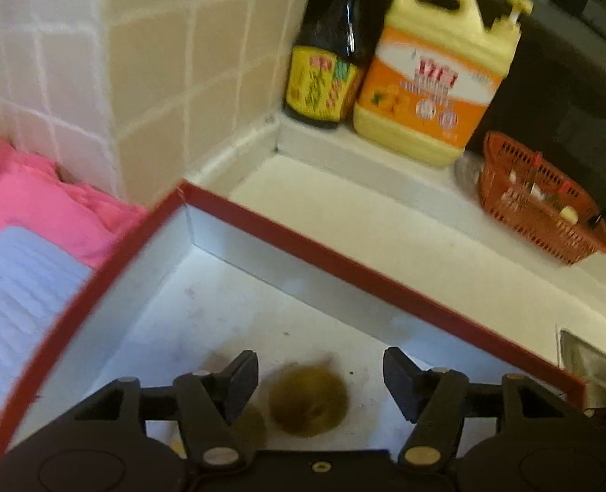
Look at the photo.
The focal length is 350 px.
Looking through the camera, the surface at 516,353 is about 175 millimeters away.
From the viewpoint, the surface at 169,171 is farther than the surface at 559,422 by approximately 211 millimeters.
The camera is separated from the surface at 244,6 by 233 millimeters.
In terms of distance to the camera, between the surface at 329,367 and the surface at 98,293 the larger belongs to the surface at 329,367.
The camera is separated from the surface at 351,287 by 204 millimeters.
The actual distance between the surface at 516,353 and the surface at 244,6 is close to 326 millimeters.
